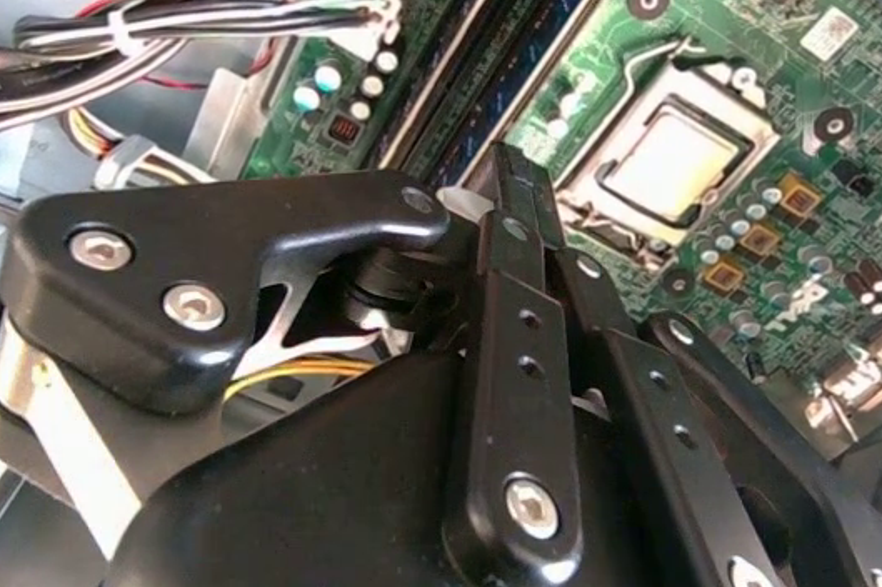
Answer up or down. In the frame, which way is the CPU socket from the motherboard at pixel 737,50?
down
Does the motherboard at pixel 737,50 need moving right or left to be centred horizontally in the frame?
left
